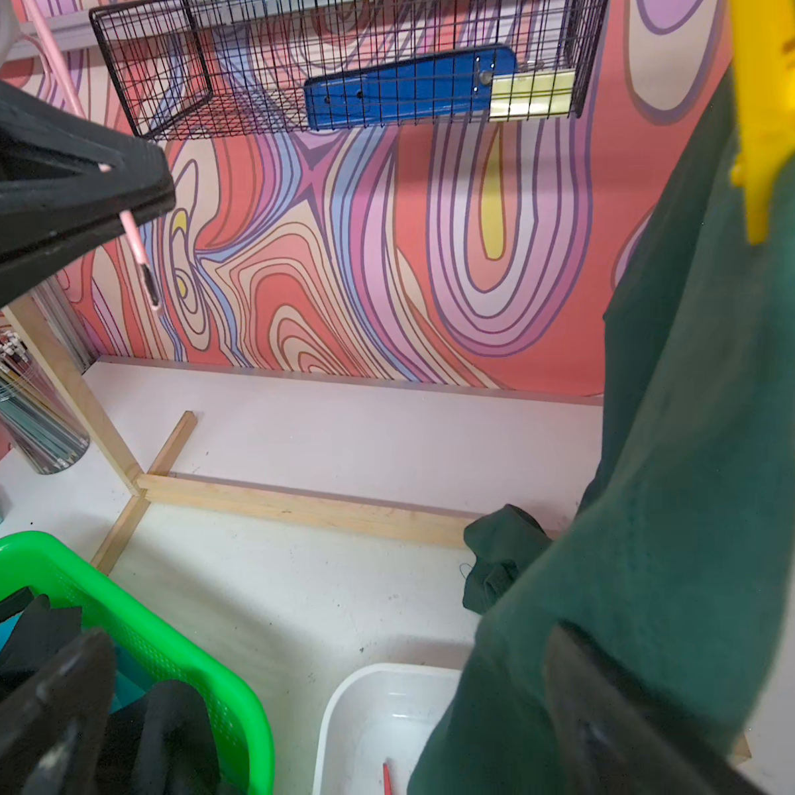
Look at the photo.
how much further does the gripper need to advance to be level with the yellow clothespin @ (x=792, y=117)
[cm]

1.4 cm.

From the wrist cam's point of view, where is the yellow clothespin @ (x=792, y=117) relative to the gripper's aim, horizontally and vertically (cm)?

Right: 6.3 cm, then up: 9.3 cm.

